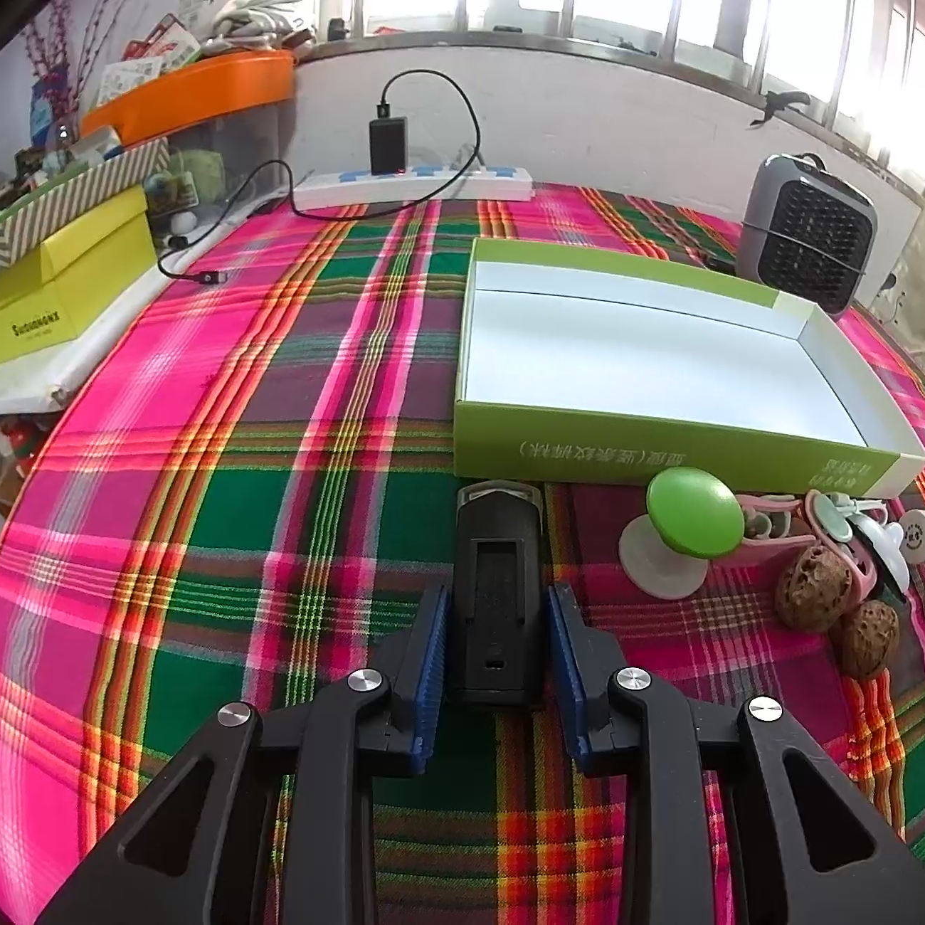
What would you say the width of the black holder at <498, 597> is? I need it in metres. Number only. 0.024
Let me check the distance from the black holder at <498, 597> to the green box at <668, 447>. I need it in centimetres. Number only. 7.7
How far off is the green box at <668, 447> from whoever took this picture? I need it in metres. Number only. 0.140
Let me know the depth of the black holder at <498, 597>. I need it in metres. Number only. 0.110
